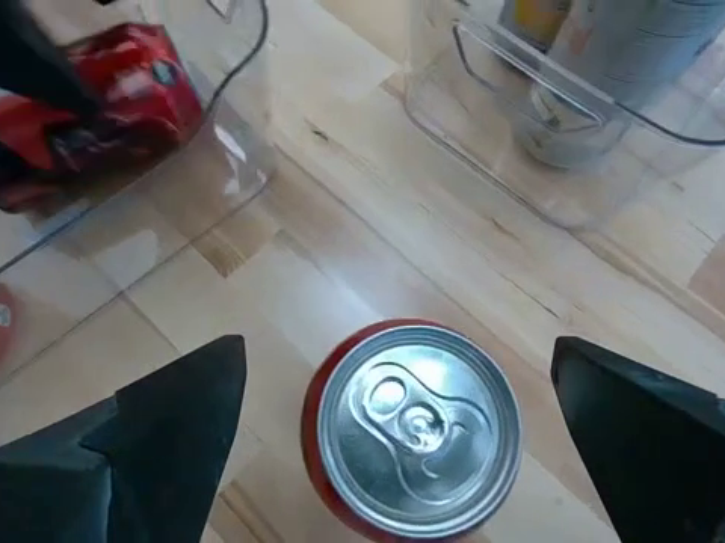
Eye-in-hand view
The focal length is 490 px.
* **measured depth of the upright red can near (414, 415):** 0.131 m
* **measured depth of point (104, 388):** 0.248 m
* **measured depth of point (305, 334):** 0.260 m
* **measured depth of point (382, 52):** 0.323 m
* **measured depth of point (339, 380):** 0.134 m
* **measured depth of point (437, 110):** 0.308 m
